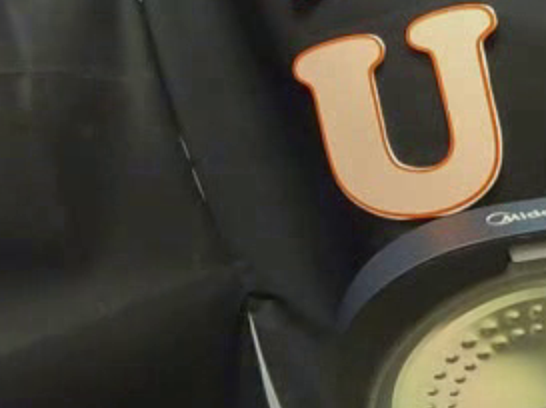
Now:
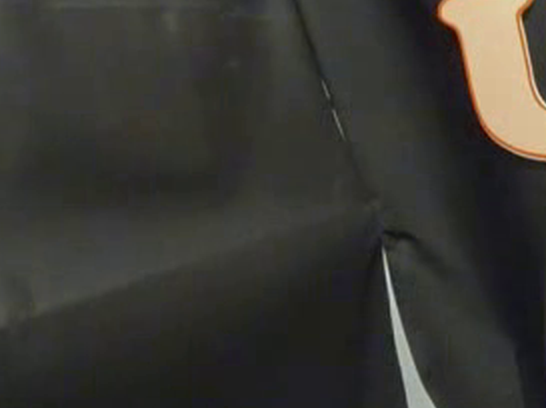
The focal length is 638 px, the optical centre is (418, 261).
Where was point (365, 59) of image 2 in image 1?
[221, 116]
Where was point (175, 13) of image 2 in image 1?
[30, 77]
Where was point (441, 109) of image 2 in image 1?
[301, 165]
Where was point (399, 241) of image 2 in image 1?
[264, 302]
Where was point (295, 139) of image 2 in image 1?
[151, 201]
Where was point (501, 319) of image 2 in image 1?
hidden
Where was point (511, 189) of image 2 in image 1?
[367, 245]
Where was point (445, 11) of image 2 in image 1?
[299, 68]
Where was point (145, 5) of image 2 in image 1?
[0, 70]
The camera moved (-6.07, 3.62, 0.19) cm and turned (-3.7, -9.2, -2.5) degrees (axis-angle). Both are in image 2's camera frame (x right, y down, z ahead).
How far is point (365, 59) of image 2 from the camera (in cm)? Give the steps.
Same point in image 1: (221, 116)
Lens distortion: too large to triangulate
Estimated depth ≈ 101.5 cm
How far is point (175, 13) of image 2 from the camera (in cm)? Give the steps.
Same point in image 1: (30, 77)
Lens distortion: too large to triangulate
Estimated depth ≈ 79.4 cm
